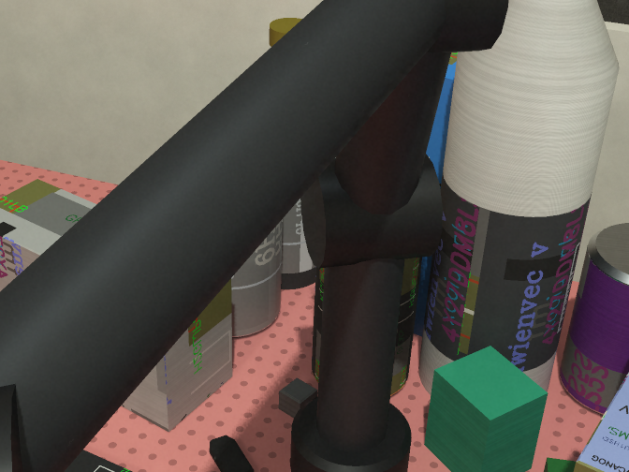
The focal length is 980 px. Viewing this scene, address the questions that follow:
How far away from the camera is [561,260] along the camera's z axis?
0.577 meters

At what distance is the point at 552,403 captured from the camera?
25.65 inches

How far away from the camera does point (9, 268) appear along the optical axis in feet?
2.082

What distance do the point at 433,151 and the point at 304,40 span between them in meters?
0.313

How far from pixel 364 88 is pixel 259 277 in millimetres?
357

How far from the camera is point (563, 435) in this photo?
0.626 metres

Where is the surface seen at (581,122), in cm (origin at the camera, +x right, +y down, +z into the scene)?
(14.2, -6.1, 52.4)

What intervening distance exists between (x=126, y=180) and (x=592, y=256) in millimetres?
404

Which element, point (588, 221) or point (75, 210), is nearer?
point (75, 210)

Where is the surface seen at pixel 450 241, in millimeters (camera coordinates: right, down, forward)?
(81, 3, 587)

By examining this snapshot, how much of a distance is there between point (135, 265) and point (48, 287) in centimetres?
2.2

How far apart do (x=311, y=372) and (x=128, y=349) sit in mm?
438

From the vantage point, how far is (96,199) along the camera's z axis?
846 millimetres

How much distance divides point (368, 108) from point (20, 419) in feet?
0.549

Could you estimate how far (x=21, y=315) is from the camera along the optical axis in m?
0.226

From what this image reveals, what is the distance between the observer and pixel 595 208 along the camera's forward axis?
1013 millimetres

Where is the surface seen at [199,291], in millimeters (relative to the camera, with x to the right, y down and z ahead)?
(-30, 15, 259)

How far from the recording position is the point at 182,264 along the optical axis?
253 mm

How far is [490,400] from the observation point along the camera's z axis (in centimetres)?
56.1
